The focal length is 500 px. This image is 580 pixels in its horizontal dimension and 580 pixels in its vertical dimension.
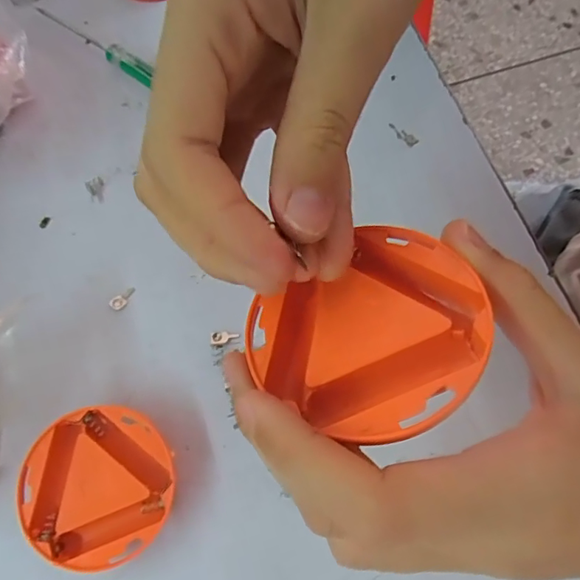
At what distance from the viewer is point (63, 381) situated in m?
0.24

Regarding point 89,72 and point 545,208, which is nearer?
point 89,72

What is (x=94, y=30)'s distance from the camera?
327 millimetres

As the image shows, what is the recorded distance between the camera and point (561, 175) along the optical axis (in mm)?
1172

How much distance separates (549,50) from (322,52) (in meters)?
1.50

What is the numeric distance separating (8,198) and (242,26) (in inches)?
8.75

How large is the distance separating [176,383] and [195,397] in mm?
12

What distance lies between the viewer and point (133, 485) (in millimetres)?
216

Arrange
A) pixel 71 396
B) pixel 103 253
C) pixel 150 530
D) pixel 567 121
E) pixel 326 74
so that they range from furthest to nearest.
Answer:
1. pixel 567 121
2. pixel 103 253
3. pixel 71 396
4. pixel 150 530
5. pixel 326 74

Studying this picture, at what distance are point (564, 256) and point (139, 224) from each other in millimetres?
322

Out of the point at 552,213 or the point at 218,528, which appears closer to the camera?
the point at 218,528

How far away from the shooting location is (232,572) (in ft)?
0.72

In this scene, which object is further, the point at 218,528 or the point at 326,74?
the point at 218,528

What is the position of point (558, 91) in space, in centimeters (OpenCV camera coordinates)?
(67.0, -49.5, 125.8)

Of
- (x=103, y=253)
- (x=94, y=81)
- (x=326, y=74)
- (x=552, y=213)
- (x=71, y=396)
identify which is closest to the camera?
(x=326, y=74)

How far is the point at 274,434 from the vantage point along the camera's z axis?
117 millimetres

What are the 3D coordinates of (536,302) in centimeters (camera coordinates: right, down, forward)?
(6.7, 0.3, 13.6)

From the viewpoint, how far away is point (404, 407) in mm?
121

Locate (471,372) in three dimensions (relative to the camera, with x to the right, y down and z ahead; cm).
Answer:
(4.4, 2.0, 12.2)

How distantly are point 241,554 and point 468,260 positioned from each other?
0.16 meters

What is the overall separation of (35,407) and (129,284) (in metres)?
0.07

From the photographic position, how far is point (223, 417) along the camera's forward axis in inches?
9.39

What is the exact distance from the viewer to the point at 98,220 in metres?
0.28
